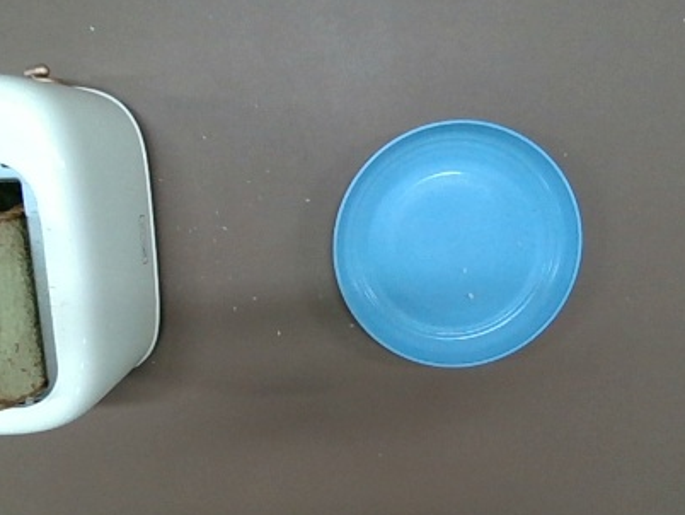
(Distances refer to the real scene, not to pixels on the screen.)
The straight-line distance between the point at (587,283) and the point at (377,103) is 23.1 centimetres.
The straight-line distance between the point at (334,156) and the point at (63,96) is 21.0 centimetres.
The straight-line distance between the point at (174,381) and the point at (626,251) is 40.0 centimetres.
